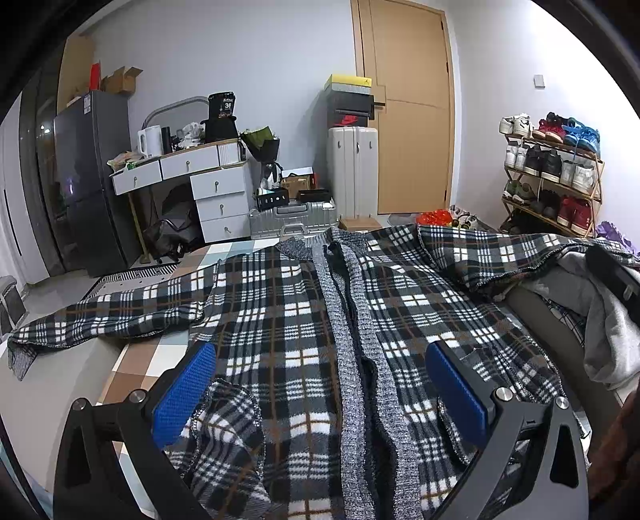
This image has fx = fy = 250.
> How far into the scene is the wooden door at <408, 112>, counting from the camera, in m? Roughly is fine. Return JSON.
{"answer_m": 1.59}
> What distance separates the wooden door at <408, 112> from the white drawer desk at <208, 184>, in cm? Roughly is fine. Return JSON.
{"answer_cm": 160}
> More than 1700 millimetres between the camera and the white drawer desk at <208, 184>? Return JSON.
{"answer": false}
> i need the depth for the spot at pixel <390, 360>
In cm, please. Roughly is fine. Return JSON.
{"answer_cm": 28}
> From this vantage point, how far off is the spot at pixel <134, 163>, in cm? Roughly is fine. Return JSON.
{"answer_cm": 106}
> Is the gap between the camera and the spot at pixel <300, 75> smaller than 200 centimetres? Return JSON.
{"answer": true}
